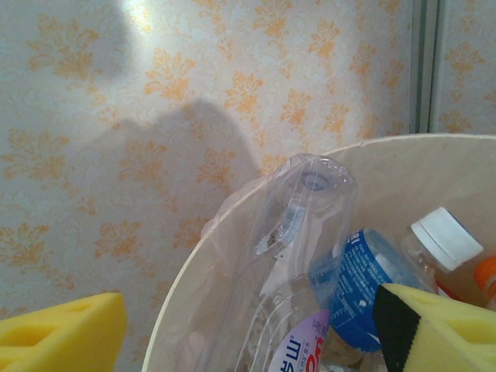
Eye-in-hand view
From the wrist camera view, is the white cap at 442,234 on the gripper's left side?

no

Would a 0.1 meters advance of the TCP along its approach vector fall short of the white cap at 442,234?

no

How far away does the orange cap at 484,273 sit from the point where this was shot? A rough figure will do. Reply in plain English.

Estimated at 0.21 meters.

How far forward, along the gripper's axis, is the bin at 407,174 from the tips of the jaws? A rough figure will do. Reply in plain English.

Roughly 0.13 meters.

